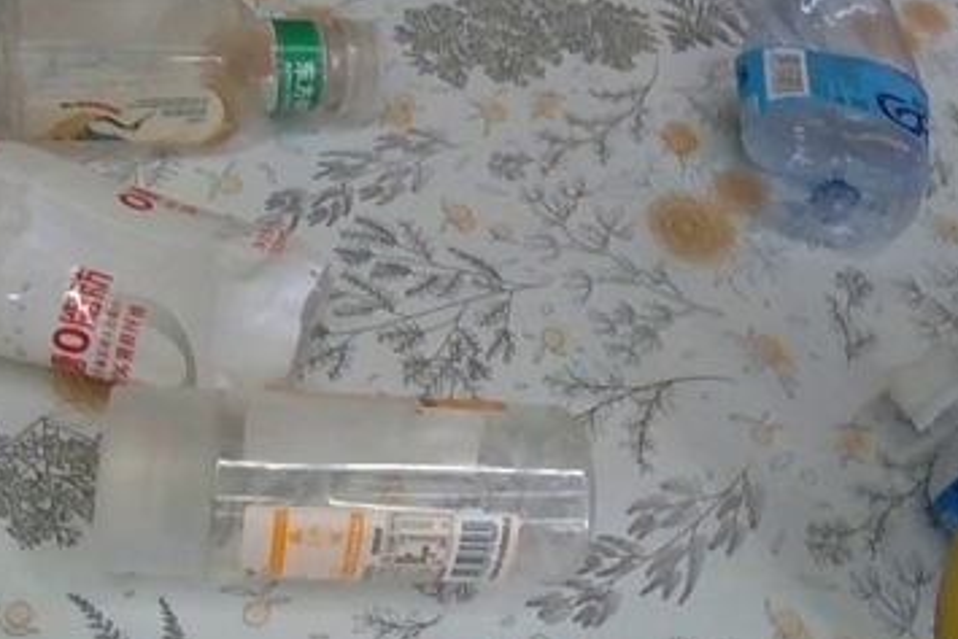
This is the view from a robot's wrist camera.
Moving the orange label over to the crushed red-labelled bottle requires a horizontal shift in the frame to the left.
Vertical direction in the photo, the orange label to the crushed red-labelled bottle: up.
